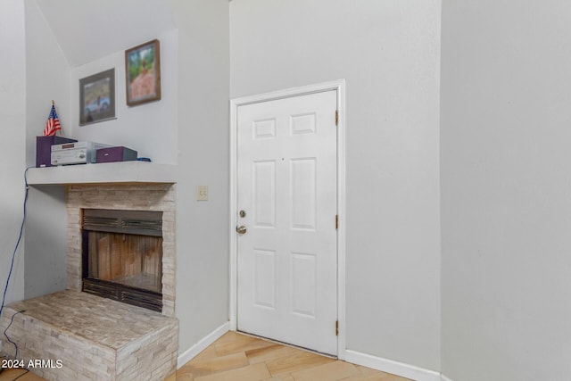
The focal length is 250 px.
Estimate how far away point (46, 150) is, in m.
2.000
